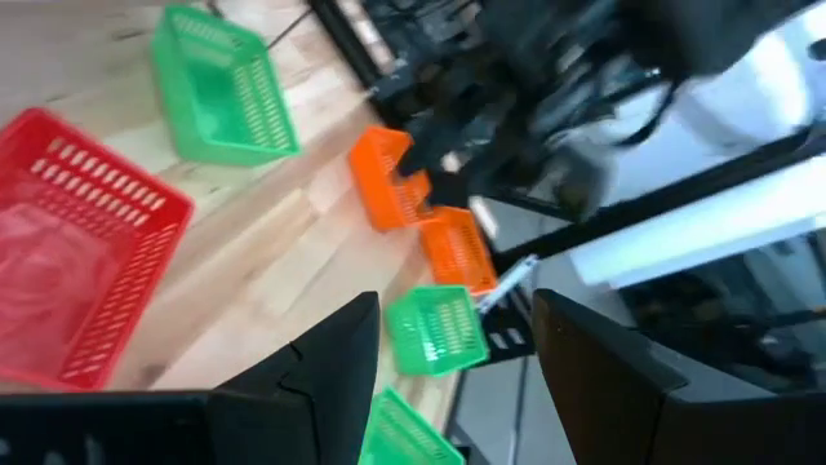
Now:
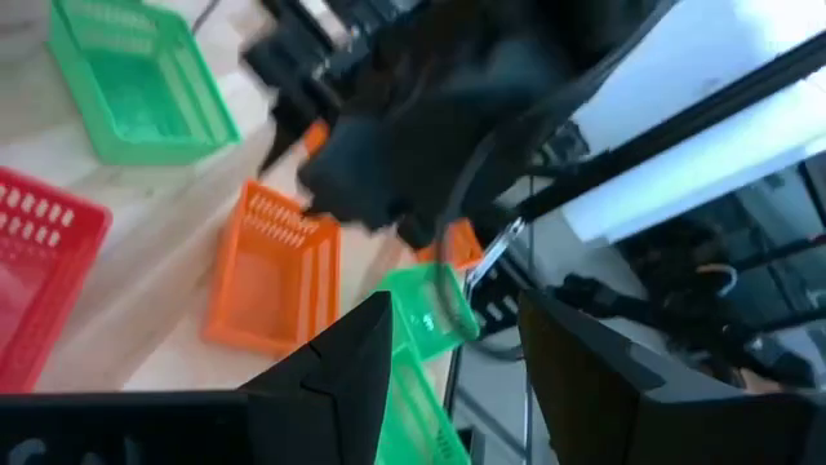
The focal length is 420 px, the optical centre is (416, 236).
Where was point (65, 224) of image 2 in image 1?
[154, 208]
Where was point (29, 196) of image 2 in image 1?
[132, 182]
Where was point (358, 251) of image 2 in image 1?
[382, 264]
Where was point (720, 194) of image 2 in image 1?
[728, 255]
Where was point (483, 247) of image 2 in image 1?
[497, 276]
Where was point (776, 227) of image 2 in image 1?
[780, 296]
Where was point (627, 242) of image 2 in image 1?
[631, 291]
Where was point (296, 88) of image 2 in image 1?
moved
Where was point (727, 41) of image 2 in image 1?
[746, 108]
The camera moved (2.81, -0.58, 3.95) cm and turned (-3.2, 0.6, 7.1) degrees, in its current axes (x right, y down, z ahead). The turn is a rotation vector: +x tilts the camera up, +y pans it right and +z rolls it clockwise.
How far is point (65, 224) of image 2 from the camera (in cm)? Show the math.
Match in image 1: (154, 208)
Lens distortion: small
Corrected for the turn = (154, 208) rotated by (3.2, -0.6, -7.1) degrees = (144, 217)
Parallax in x = 144 - 65 = 79 px
Pixels from centre = 144 - 416 = -272 px
Depth = (focal length * move right - pixels from centre * move ahead) / parallax = (420 * 2.81 - (-272) * 3.95) / 79 = (1180.2 - (-1074.4)) / 79 = 2254.6 / 79 = 28.5 cm
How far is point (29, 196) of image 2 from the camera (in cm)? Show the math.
Match in image 1: (132, 182)
Lens distortion: small
Corrected for the turn = (132, 182) rotated by (3.2, -0.6, -7.1) degrees = (118, 194)
Parallax in x = 118 - 29 = 89 px
Pixels from centre = 118 - 416 = -298 px
Depth = (focal length * move right - pixels from centre * move ahead) / parallax = (420 * 2.81 - (-298) * 3.95) / 89 = (1180.2 - (-1177.1)) / 89 = 2357.3 / 89 = 26.5 cm
